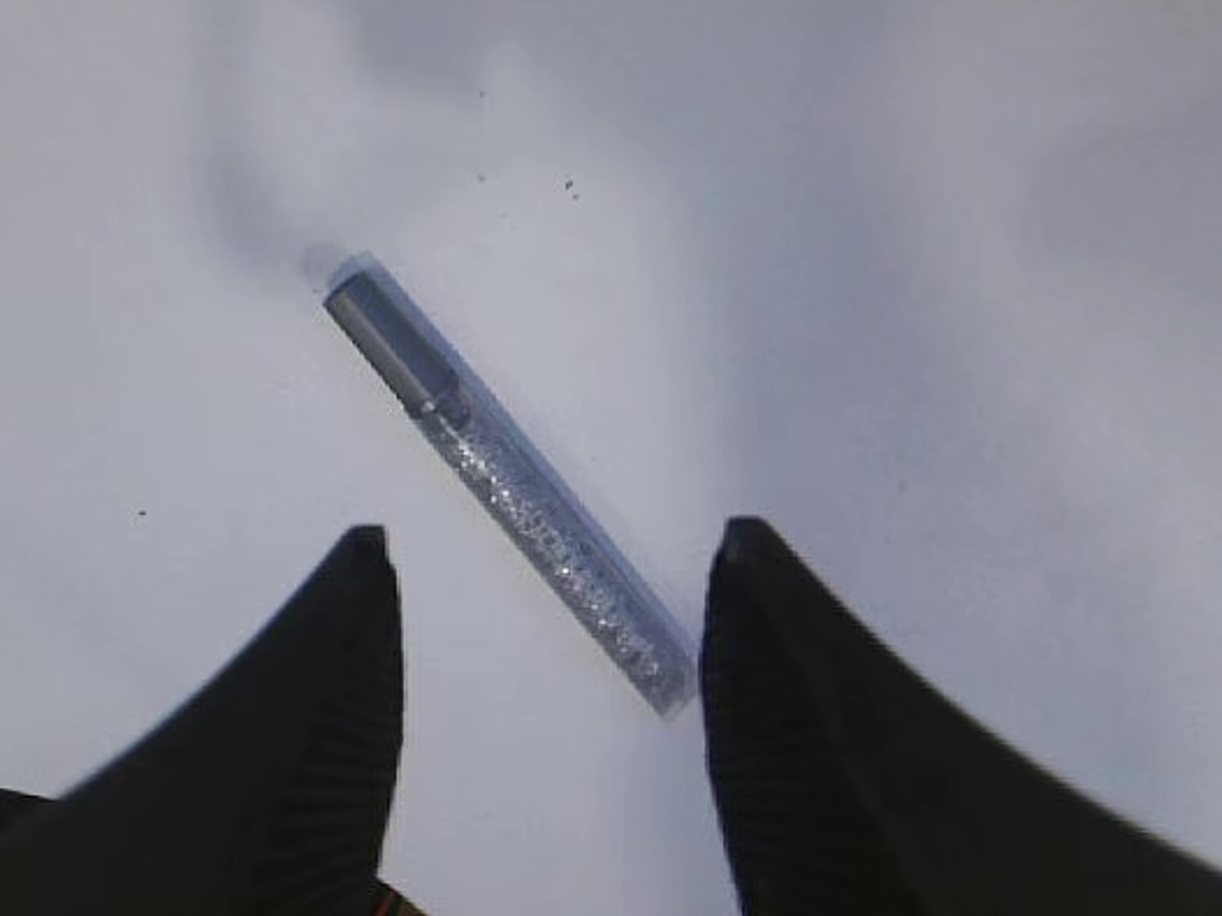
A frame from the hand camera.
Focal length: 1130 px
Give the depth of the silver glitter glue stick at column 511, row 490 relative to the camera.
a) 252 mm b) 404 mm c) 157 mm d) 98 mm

a

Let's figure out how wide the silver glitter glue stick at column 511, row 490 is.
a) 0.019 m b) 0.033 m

a

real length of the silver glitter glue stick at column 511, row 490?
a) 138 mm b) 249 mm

a

